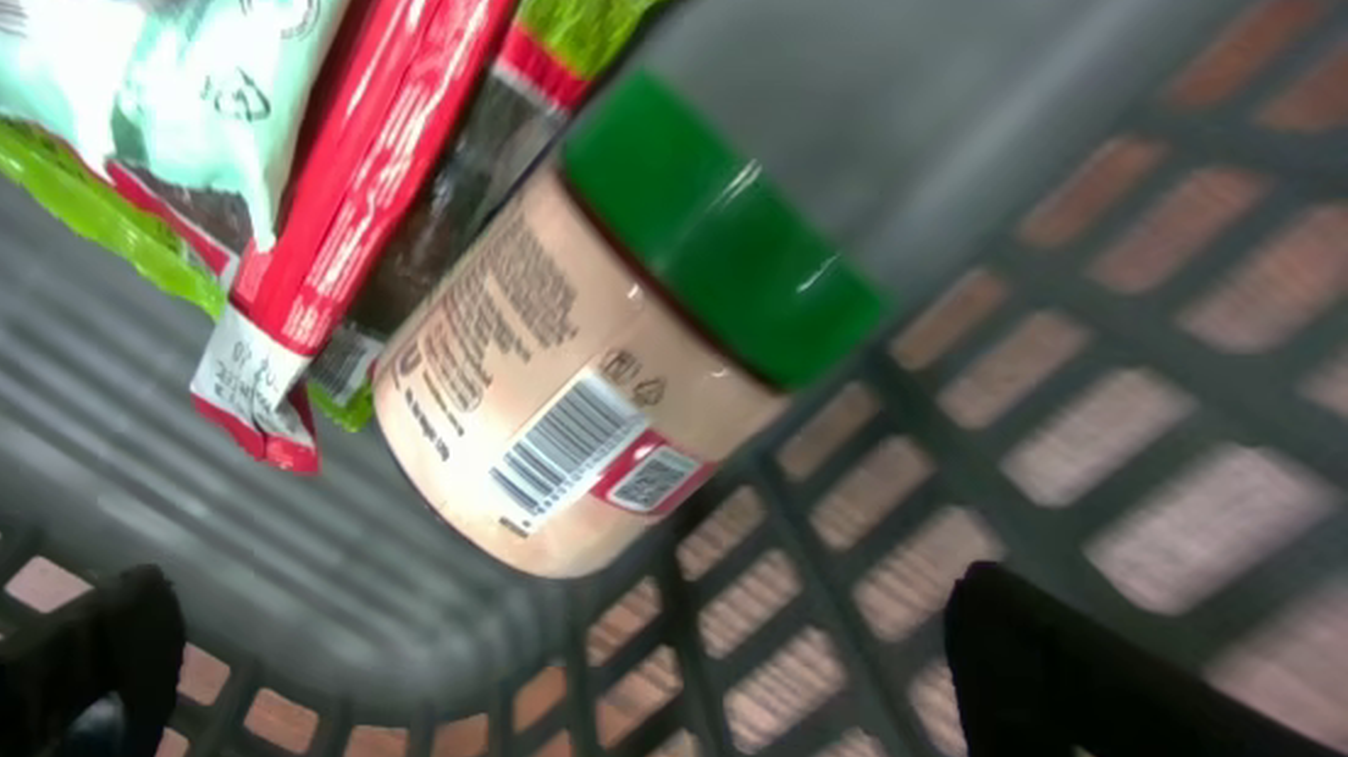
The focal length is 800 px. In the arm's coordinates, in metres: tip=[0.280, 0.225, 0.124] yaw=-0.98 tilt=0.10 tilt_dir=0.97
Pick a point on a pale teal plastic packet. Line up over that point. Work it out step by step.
Pale teal plastic packet: at (172, 89)
Going straight down, the gripper lands at: (573, 435)
Gap right in the image ≈ -0.070 m
Gap up in the image ≈ 0.055 m
Image right, in the arm's axes = (cos(yaw), sin(yaw)) = (cos(-0.98), sin(-0.98)) = (0.557, -0.830)
Image up, in the arm's axes = (-sin(yaw), cos(yaw)) = (0.830, 0.557)
Move = gap right × image right + gap up × image up = -0.070 × (0.557, -0.830) + 0.055 × (0.830, 0.557) = (0.007, 0.089) m
New position = tip + move = (0.280, 0.225) + (0.007, 0.089) = (0.287, 0.314) m
Distance to move = √(0.007² + 0.089²) = 0.089 m
Lined up before the move (within 0.02 m)? 0.089 ≥ 0.02, so no
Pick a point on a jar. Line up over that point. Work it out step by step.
Jar: at (645, 304)
Going straight down, the gripper lands at: (573, 435)
Gap right in the image ≈ 0.011 m
Gap up in the image ≈ 0.024 m
Image right, in the arm's axes = (cos(yaw), sin(yaw)) = (cos(-0.98), sin(-0.98)) = (0.557, -0.830)
Image up, in the arm's axes = (-sin(yaw), cos(yaw)) = (0.830, 0.557)
Move = gap right × image right + gap up × image up = 0.011 × (0.557, -0.830) + 0.024 × (0.830, 0.557) = (0.026, 0.004) m
New position = tip + move = (0.280, 0.225) + (0.026, 0.004) = (0.306, 0.229) m
Distance to move = √(0.026² + 0.004²) = 0.026 m
Lined up before the move (within 0.02 m)? 0.026 ≥ 0.02, so no
